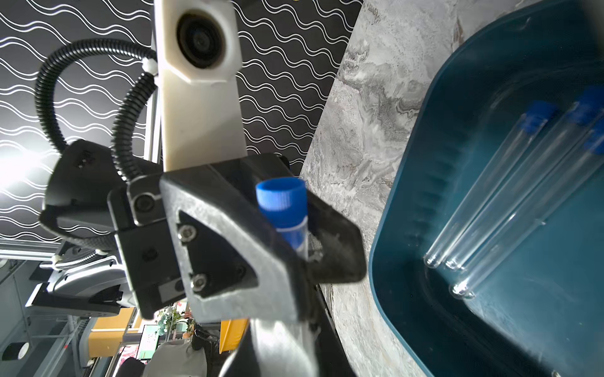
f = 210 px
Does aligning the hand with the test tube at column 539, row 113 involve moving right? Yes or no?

yes

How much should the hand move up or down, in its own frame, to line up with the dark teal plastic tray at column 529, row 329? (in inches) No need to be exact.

3 inches down

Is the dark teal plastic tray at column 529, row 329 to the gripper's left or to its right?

right

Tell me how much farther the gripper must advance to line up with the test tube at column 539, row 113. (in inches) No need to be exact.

~4 inches

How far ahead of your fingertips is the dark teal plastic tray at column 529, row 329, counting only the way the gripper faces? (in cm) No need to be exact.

~3 centimetres

